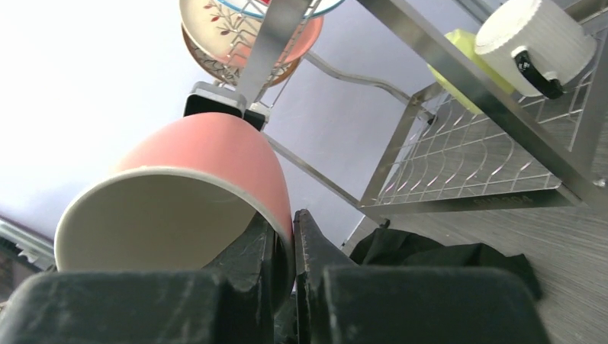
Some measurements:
Estimate the camera's range to the point at (x=89, y=15). Reply in plain English.
Somewhere near 67.0cm.
The point at (x=525, y=274) — depth? Reply in plain English.
The camera is 32.9cm from the point at (x=525, y=274).
Could you estimate how far the point at (x=4, y=104) is from the camera? Reply in plain English.
Estimated at 67.5cm.
Compare the depth of the point at (x=453, y=252) and the point at (x=4, y=152). Which is farther? Reply in plain English.
It would be the point at (x=4, y=152).
